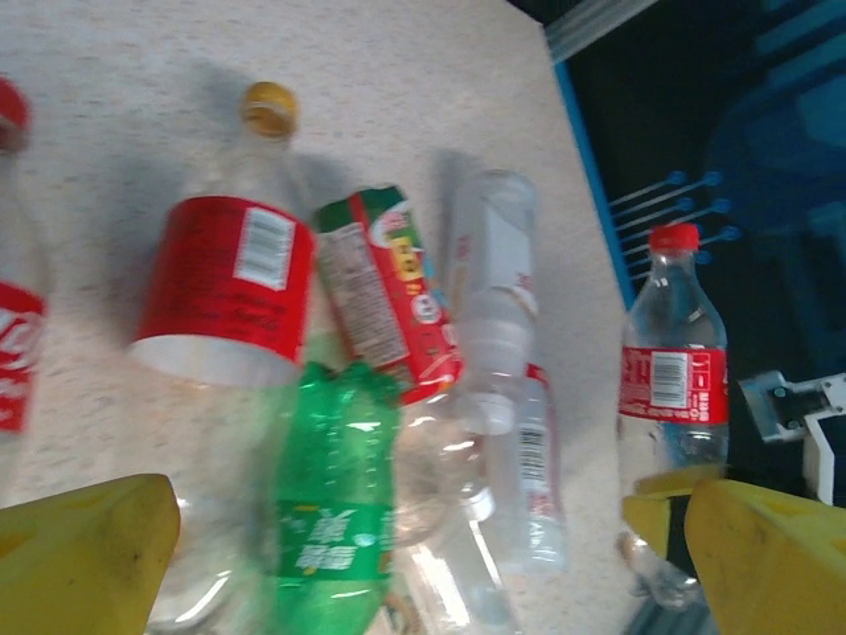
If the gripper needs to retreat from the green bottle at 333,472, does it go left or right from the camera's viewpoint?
right
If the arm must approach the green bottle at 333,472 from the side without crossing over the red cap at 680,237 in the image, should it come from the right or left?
left
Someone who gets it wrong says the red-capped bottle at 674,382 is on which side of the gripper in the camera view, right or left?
left
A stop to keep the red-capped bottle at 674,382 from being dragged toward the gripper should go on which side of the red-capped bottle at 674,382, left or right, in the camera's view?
left
